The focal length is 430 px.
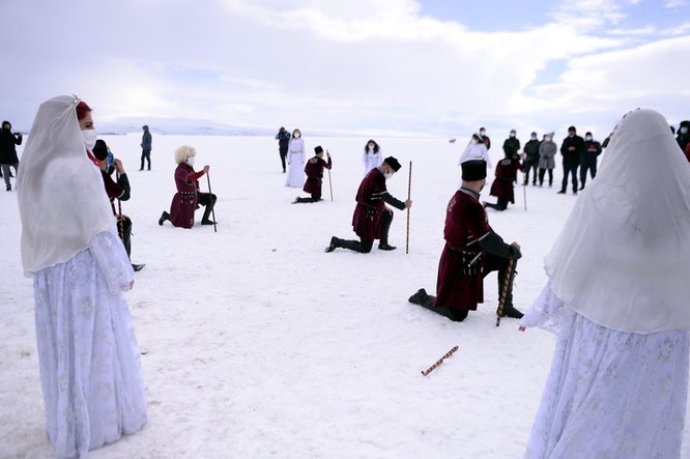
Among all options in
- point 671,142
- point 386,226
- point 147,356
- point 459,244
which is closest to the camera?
point 671,142

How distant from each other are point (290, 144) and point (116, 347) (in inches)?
521

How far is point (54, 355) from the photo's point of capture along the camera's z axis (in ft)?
8.60

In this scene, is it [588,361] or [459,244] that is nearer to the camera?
[588,361]

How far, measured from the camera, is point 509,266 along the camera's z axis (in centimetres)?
473

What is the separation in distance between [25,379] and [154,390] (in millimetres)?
1107

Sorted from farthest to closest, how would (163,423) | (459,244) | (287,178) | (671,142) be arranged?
(287,178), (459,244), (163,423), (671,142)

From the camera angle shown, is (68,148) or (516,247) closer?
(68,148)

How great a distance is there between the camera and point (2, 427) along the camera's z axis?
2.92 metres

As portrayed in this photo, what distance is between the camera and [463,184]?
14.8ft

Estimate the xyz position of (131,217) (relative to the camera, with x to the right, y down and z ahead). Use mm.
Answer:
(-5040, -292, 10093)

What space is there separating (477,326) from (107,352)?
142 inches

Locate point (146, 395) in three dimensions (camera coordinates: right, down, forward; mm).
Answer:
(-1535, 1283, 3308)

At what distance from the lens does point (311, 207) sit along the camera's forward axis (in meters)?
11.7

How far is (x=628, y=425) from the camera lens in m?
2.20

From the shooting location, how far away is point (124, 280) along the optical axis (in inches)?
104

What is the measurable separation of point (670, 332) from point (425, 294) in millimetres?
3151

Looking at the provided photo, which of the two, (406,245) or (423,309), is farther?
(406,245)

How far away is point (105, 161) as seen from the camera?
4.88 metres

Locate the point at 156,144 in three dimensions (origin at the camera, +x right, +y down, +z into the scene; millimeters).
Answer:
(-19544, -8831, 44616)

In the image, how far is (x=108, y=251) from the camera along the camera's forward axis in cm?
260

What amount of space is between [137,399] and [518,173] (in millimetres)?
20724

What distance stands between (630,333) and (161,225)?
8886mm
